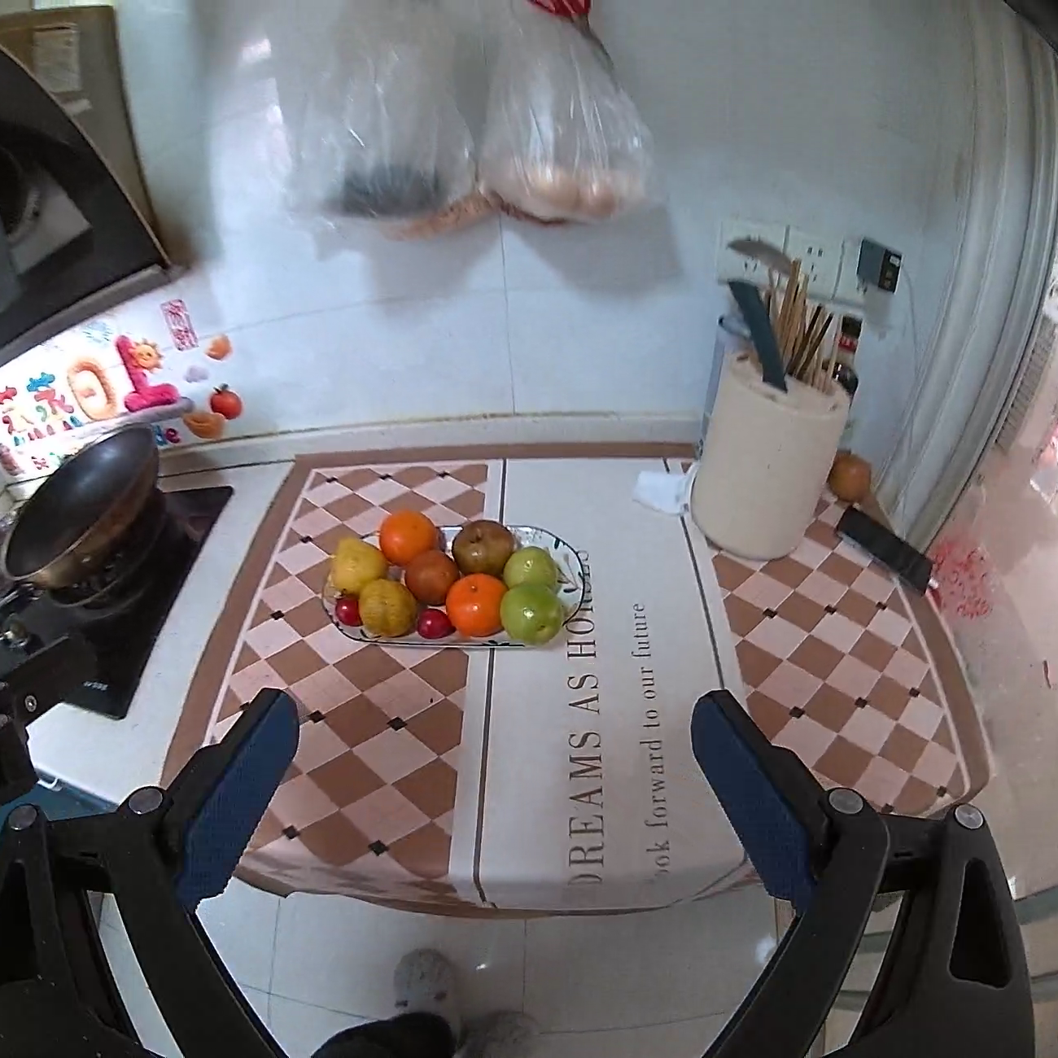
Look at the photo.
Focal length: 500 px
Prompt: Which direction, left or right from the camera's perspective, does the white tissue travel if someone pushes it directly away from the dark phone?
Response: Left

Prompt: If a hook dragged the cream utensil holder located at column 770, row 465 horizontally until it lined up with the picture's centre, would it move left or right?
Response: Left

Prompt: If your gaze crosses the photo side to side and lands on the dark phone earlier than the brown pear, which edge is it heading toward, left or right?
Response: Left

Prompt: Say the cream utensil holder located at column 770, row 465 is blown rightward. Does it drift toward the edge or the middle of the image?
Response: The edge

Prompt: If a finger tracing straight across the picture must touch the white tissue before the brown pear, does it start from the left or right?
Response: Right

